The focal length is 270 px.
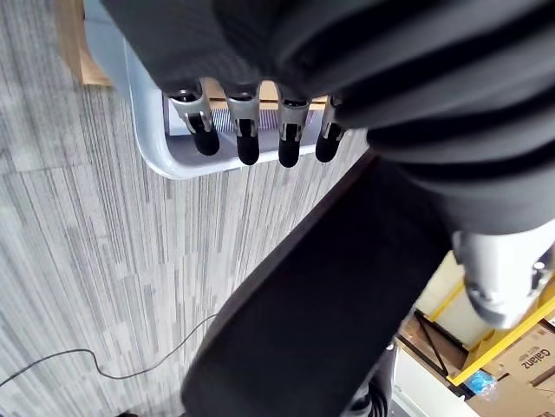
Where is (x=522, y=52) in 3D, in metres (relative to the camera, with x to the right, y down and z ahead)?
(0.052, -0.037, 0.058)

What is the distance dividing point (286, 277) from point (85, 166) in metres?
0.865

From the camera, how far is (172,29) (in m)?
0.071

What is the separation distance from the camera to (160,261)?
44.00 inches

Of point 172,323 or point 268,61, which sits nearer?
point 268,61

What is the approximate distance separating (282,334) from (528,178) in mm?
97

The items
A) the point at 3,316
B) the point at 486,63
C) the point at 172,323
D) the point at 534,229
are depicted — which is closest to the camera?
the point at 486,63

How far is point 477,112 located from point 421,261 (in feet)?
0.220

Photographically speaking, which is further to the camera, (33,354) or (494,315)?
(33,354)

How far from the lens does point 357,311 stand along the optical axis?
4.38 inches

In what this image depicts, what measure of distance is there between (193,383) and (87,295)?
110.7 cm

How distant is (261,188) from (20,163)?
2.710 feet

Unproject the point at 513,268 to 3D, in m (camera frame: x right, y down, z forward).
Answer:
(0.103, 0.020, 0.121)

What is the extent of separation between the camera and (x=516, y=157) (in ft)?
0.256

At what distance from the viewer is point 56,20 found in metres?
0.555

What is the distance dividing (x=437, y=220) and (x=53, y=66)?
0.832 meters

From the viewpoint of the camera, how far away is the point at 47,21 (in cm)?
55.8

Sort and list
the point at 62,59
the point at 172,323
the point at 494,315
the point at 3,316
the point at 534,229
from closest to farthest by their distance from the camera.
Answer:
the point at 534,229, the point at 494,315, the point at 62,59, the point at 3,316, the point at 172,323

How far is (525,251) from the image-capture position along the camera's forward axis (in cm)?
11.1

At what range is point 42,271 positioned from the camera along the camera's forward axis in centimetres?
82.4

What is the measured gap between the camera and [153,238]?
1036 mm

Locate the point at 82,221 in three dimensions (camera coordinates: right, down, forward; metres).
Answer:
(-0.609, -0.006, 0.830)

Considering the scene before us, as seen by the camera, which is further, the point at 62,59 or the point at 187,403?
the point at 62,59
